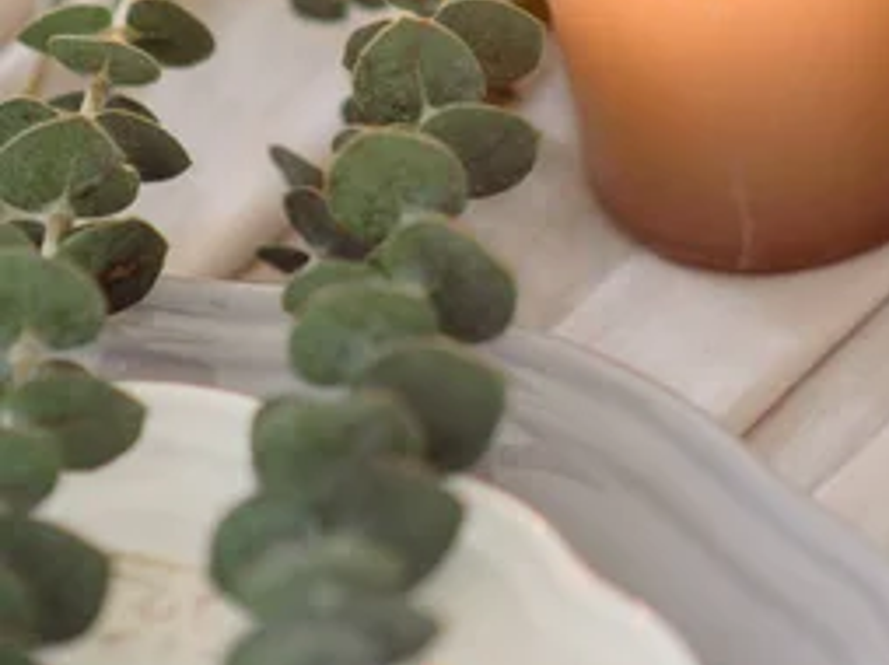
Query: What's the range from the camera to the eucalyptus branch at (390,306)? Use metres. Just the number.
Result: 0.548
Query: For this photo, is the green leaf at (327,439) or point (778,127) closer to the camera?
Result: green leaf at (327,439)
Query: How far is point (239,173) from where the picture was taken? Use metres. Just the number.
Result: 0.663
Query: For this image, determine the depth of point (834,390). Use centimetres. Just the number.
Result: 61.8
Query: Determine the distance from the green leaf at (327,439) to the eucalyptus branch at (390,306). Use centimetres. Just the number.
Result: 2.7
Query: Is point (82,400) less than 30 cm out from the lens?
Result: no
